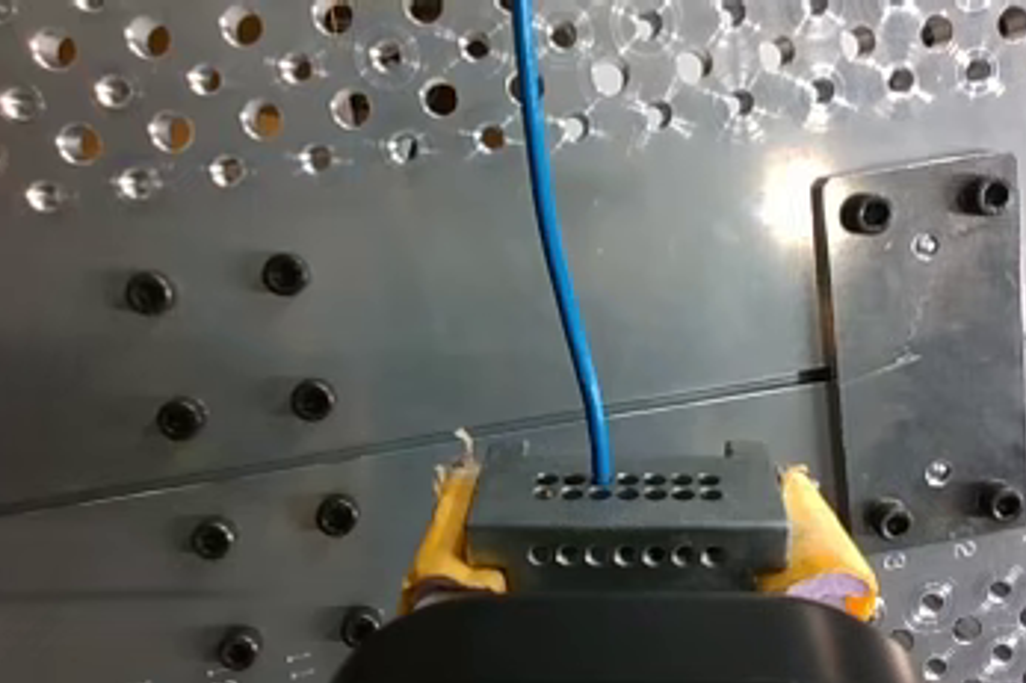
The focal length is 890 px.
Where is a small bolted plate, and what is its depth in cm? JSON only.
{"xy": [921, 279], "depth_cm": 22.5}
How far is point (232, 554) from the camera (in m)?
0.222
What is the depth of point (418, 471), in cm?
22.4
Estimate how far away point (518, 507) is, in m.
0.113
